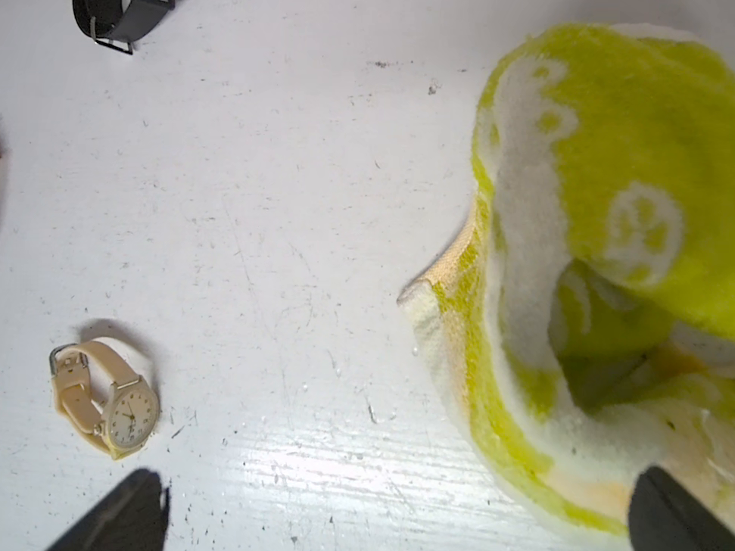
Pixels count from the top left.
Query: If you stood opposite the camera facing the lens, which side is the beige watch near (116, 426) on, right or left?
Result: right
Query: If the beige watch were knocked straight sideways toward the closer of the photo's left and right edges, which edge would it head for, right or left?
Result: left
